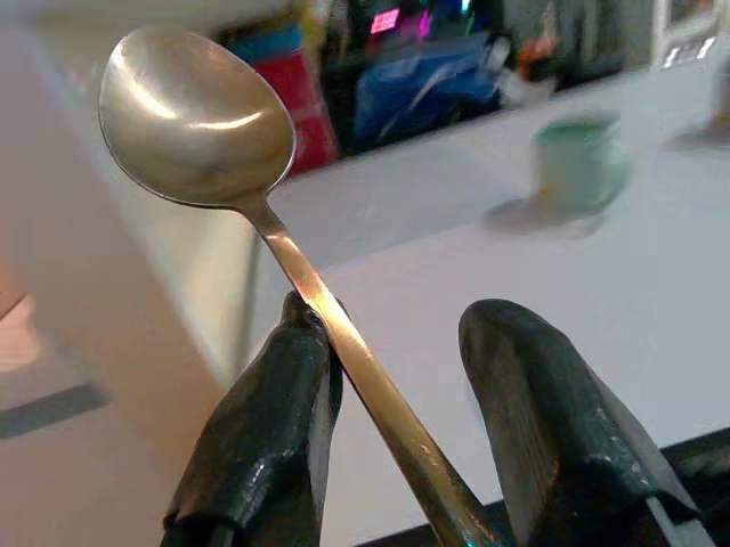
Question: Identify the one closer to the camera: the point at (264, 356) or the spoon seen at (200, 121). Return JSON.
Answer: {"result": "point at (264, 356)"}

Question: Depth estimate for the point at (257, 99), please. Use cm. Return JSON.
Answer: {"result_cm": 14.2}

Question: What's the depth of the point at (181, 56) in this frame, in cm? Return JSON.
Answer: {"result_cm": 13.5}

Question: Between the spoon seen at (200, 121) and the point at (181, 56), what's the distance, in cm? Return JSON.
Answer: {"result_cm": 2.0}

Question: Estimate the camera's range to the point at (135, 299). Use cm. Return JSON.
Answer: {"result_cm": 30.6}

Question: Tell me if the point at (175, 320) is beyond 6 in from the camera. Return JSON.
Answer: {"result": true}

